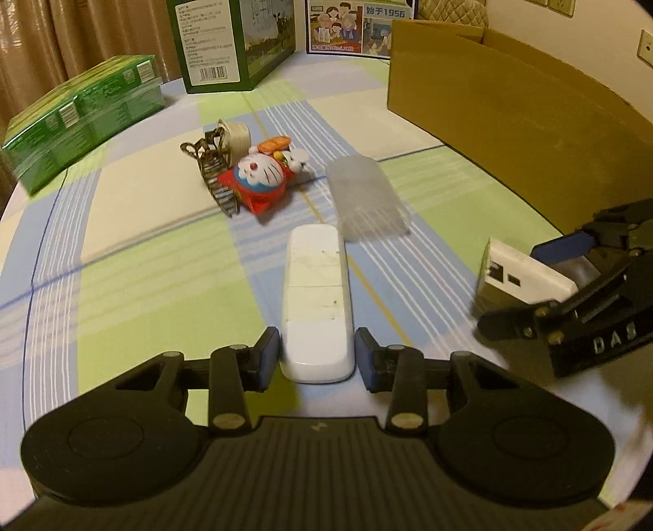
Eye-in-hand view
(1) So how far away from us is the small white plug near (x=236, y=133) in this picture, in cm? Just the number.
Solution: 25.5
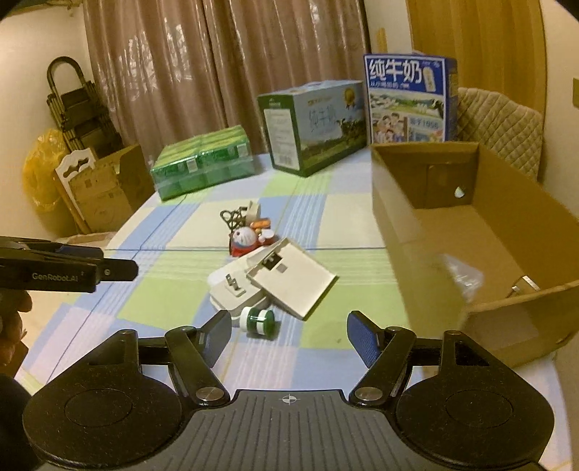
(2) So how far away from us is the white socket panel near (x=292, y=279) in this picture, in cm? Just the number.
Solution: 34.8
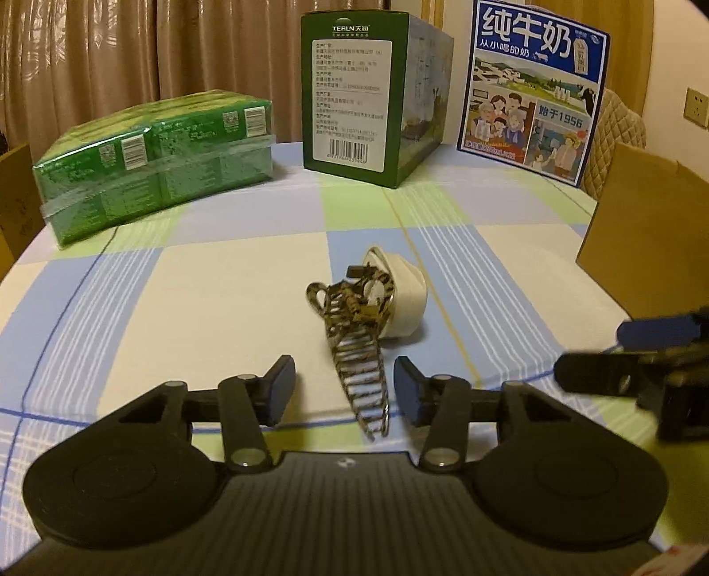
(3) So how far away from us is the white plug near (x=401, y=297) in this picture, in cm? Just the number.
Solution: 16.9
